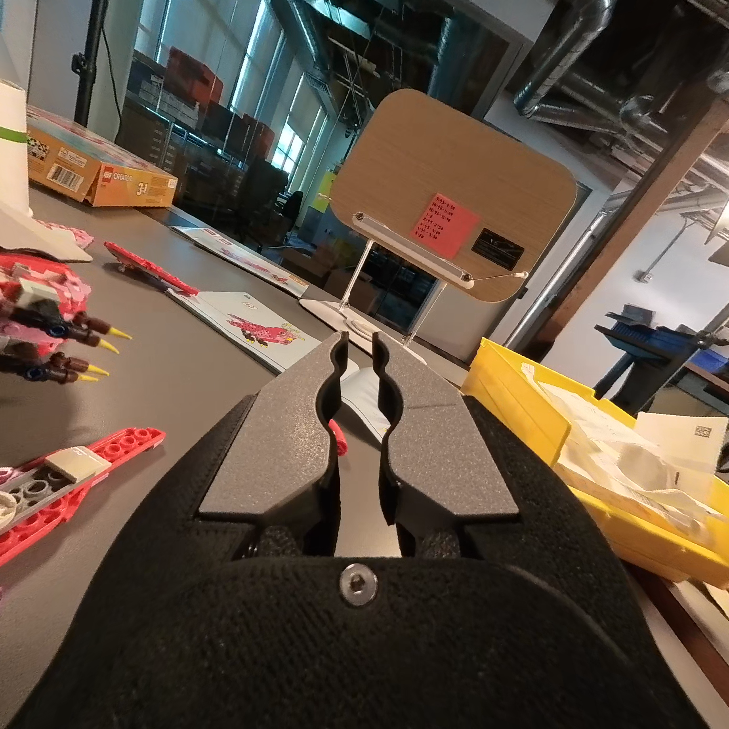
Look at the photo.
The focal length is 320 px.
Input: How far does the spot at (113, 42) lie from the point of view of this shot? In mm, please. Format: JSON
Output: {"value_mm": 2490}
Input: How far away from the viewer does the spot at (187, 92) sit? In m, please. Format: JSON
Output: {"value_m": 3.146}
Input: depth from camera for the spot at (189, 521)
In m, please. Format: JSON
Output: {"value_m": 0.063}
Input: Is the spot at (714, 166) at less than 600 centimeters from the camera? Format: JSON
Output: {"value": true}
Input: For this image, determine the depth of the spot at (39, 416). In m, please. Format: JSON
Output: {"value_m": 0.157}
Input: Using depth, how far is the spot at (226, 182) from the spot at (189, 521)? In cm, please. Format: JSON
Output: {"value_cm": 494.0}
